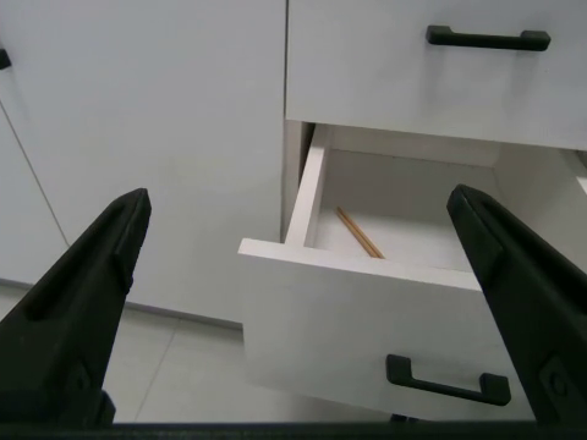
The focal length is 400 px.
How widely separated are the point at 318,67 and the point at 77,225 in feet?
1.509

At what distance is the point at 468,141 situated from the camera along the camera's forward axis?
663mm

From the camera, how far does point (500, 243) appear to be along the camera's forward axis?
4.21 inches

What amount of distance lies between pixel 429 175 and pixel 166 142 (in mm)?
421

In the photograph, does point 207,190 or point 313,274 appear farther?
point 207,190

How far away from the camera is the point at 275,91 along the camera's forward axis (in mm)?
441

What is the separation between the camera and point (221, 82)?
17.50 inches

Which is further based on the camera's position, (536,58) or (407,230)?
(407,230)

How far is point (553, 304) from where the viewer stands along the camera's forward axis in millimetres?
86

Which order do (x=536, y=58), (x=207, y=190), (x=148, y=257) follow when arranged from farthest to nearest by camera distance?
(x=148, y=257)
(x=207, y=190)
(x=536, y=58)

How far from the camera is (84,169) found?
21.72 inches

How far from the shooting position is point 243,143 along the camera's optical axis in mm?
489

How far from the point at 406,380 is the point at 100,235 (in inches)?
12.99

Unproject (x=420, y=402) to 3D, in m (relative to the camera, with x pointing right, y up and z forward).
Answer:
(0.129, -0.188, 0.413)

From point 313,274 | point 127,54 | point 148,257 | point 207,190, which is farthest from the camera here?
point 148,257

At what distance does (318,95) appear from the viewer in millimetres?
439

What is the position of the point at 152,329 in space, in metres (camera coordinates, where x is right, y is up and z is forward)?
(-0.293, -0.226, 0.806)

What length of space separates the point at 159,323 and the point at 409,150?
59.2 centimetres

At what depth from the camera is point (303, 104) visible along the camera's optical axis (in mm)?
448

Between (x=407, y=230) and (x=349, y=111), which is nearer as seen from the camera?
(x=349, y=111)

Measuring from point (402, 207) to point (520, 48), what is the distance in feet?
0.947

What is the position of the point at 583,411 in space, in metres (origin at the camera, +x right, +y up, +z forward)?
(0.054, -0.036, 0.077)

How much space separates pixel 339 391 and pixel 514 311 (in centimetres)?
36.5
